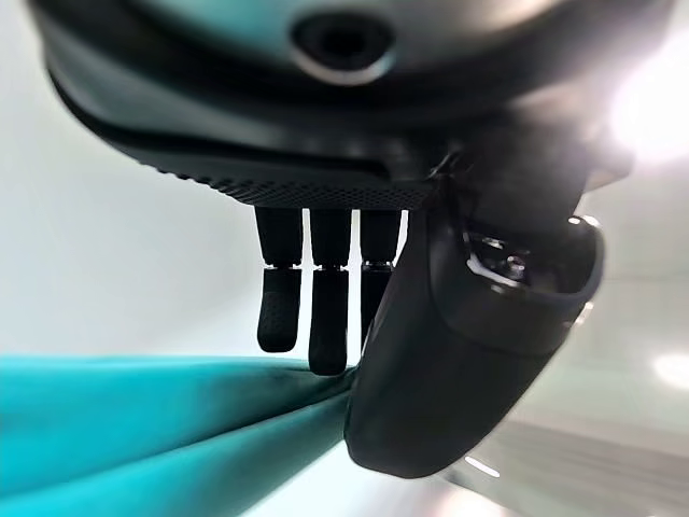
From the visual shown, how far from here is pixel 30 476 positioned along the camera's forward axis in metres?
0.063

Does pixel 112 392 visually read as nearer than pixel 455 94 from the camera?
No

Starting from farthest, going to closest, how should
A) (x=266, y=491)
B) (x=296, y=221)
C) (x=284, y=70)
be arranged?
(x=296, y=221) → (x=266, y=491) → (x=284, y=70)

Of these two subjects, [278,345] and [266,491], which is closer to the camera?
[266,491]

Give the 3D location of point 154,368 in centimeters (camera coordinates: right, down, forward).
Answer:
(-5.5, 2.6, 8.7)

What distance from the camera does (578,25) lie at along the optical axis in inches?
1.52

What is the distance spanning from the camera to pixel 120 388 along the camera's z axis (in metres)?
0.079

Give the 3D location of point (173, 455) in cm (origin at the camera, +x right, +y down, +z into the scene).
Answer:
(-4.6, 4.5, 8.0)

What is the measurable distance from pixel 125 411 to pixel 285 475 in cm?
4.6

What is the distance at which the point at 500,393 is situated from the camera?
6.4 centimetres

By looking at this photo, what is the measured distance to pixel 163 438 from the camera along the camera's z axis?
8.2 cm

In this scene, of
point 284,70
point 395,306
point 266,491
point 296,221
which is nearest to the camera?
point 284,70

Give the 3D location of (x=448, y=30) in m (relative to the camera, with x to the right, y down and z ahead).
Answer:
(0.011, -0.029, 0.039)

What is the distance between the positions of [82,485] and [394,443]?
0.068m

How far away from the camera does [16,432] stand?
0.211ft

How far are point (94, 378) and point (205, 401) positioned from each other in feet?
0.086

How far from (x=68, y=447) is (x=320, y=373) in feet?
0.242

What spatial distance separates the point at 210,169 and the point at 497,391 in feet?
0.232

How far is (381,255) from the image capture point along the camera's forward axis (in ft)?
0.446

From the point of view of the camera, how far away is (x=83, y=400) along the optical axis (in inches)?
2.91

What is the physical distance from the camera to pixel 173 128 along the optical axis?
0.053 m

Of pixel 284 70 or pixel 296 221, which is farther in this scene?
pixel 296 221

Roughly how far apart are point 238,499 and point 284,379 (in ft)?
0.109
